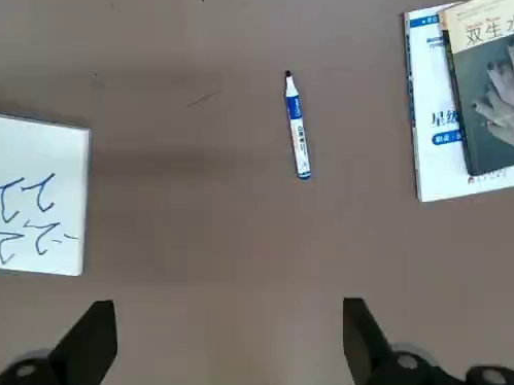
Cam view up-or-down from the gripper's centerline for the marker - Up.
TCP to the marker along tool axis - 13.6 in.
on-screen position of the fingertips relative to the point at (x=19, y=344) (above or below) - Above.
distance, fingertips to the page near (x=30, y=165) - 17.6 in.
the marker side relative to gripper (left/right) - Right.
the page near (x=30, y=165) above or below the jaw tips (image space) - Above.
